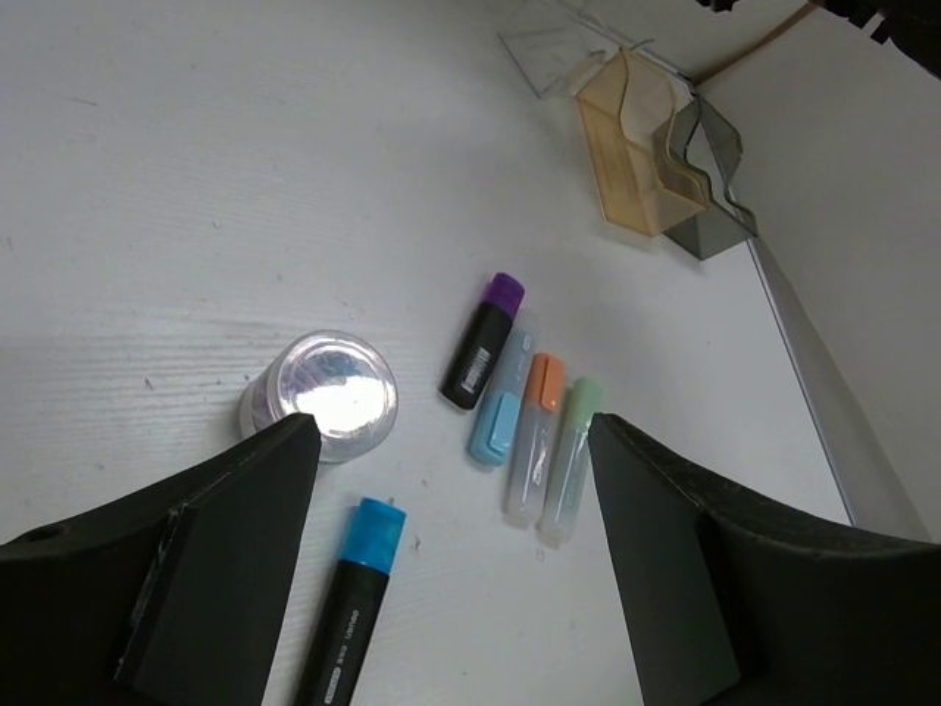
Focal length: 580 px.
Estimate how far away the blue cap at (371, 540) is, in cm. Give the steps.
Actual size ≈ 3.1 cm
Edge pixels: (364, 565), (384, 503)
Size in pixels = √((384 − 364)² + (565 − 503)²) = 65 px
Depth = focal length × actual size ÷ size in pixels = 580 × 3.1 ÷ 65 = 27.7 cm
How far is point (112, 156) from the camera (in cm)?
28.0
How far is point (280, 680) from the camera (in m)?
0.247
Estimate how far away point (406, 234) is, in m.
0.381
